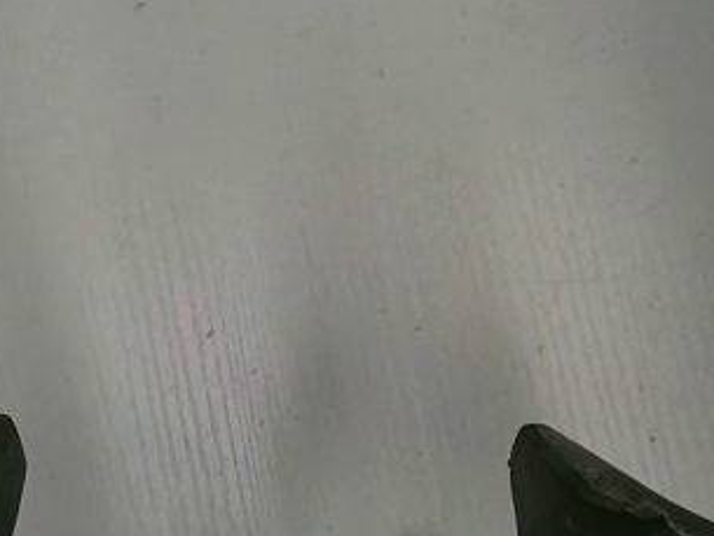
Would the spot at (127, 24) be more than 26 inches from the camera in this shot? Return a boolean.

False

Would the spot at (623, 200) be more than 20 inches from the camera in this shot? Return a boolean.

False

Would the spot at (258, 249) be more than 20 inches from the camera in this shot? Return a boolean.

False

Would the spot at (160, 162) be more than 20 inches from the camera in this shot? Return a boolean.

False

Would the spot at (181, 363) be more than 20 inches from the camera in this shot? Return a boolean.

False

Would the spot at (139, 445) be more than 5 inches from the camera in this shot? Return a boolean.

True

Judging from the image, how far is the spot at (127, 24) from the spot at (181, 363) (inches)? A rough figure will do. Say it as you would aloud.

Four inches.

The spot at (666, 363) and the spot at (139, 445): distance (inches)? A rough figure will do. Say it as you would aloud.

Six inches.

